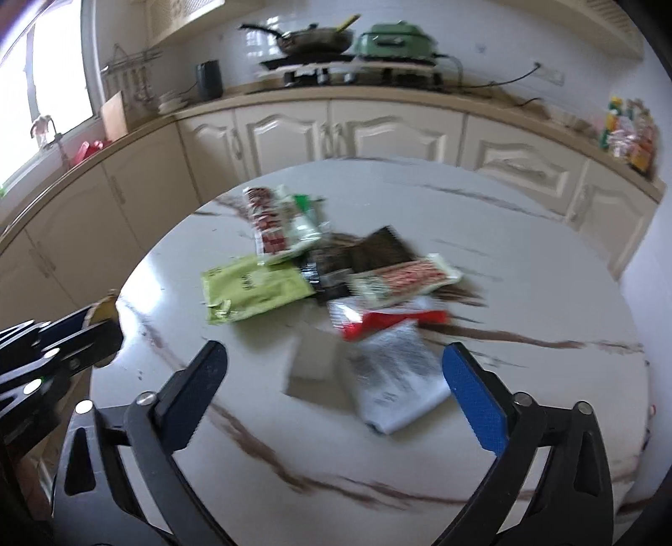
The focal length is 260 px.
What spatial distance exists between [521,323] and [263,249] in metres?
0.219

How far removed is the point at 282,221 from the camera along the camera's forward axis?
0.795 feet

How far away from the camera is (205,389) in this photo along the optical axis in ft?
0.268

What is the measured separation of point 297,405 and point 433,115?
74.3 centimetres

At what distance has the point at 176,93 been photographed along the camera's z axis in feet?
3.745

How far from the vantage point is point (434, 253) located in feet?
0.717

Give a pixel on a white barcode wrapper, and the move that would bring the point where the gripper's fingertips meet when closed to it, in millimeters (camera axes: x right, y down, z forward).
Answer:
(395, 378), offset (36, 27, 12)

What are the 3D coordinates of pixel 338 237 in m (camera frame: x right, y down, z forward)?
(0.006, -0.031, 0.243)

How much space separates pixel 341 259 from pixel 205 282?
11.1cm

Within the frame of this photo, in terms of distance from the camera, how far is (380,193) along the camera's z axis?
0.983 feet

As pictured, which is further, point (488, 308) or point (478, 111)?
point (478, 111)

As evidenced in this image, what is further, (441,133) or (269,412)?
(441,133)

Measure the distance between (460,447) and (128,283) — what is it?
32.1 centimetres

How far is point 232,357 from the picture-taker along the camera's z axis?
0.519ft

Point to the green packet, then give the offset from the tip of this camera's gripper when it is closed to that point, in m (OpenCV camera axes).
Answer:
(252,290), offset (-0.059, -0.022, 0.054)

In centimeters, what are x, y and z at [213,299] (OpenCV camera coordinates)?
(-8.8, 2.2, 17.9)

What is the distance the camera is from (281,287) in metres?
0.182

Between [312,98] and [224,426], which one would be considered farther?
[312,98]

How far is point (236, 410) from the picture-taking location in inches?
5.17
